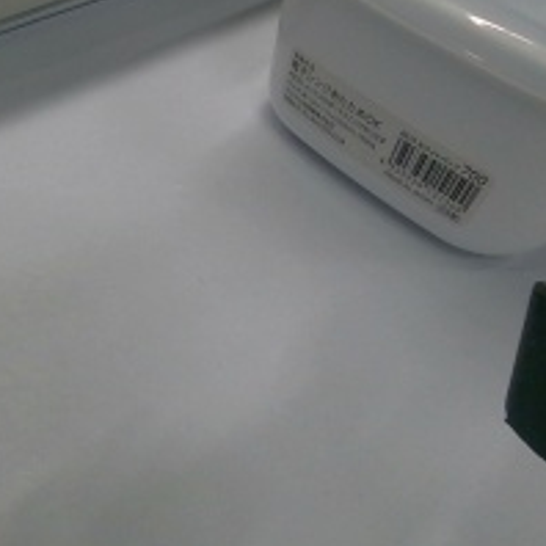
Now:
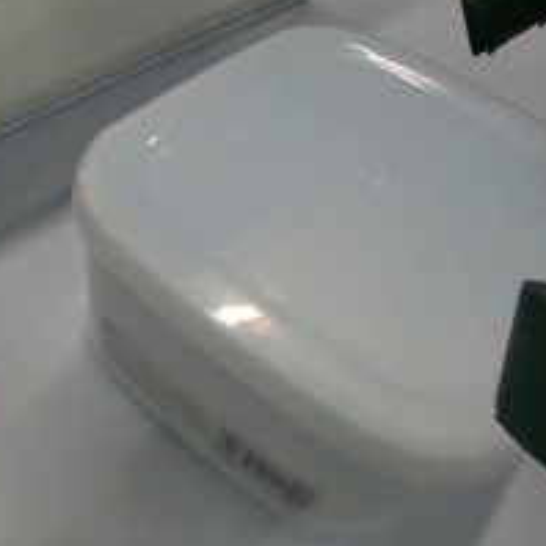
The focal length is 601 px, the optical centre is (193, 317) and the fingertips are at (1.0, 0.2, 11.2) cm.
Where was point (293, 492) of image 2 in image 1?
[460, 189]
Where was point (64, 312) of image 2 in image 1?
[244, 92]
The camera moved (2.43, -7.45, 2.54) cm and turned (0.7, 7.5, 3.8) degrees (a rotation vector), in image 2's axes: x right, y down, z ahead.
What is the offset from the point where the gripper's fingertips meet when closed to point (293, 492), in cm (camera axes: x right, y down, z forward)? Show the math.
Match in image 1: (460, 189)
Lens distortion: small
With the camera's turn undone = (460, 189) rotated by (-0.7, -7.5, -3.8) degrees = (362, 188)
Shift in y = 188 - 492 = -304 px
Pixels from centre = 188 - 317 = -129 px
Depth = (focal length * move down - pixels from centre * move ahead) / shift = (601 * (-7.45) - (-129) * 2.54) / (-304) = (-4477.45 - (-327.66)) / (-304) = -4149.79 / (-304) = 13.7 cm
Right of the camera = (x - centre x) * depth / focal length = (293 - 193) * 13.7 / 601 = 2.3 cm
Down from the camera = (y - centre y) * depth / focal length = (492 - 317) * 13.7 / 601 = 4.0 cm
Offset = (right, down, depth) - fingertips = (2.3, 4.0, 13.7) - (1.0, 0.2, 11.2) = (1.3, 3.8, 2.5) cm
Would closing now pinch that exact spot? no
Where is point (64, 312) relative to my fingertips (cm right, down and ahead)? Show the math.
Match in image 1: (244, 92)
Lens distortion: small
With the camera's turn undone = (244, 92) rotated by (-0.7, -7.5, -3.8) degrees = (150, 100)
Shift in y = 100 - 312 = -212 px
Pixels from centre = 100 - 317 = -217 px
Depth = (focal length * move down - pixels from centre * move ahead) / shift = (601 * (-7.45) - (-217) * 2.54) / (-212) = (-4477.45 - (-551.18)) / (-212) = -3926.27 / (-212) = 18.5 cm
Right of the camera = (x - centre x) * depth / focal length = (64 - 193) * 18.5 / 601 = -4.0 cm
Down from the camera = (y - centre y) * depth / focal length = (312 - 317) * 18.5 / 601 = -0.2 cm
Offset = (right, down, depth) - fingertips = (-4.0, -0.2, 18.5) - (1.0, 0.2, 11.2) = (-5.0, -0.4, 7.3) cm
Would closing now pinch that exact spot? no
